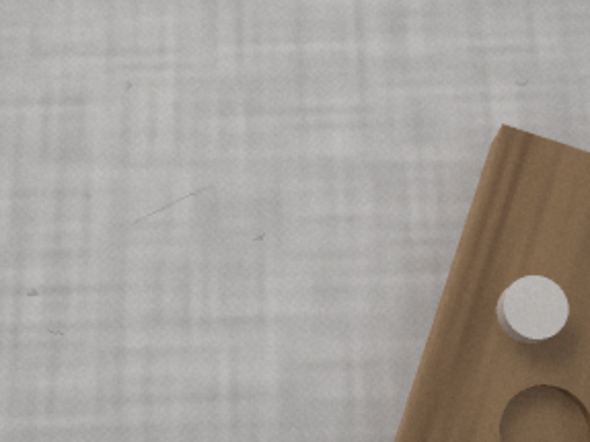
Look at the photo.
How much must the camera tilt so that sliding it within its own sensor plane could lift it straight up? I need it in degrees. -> 72
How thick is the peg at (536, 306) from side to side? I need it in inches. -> 0.5
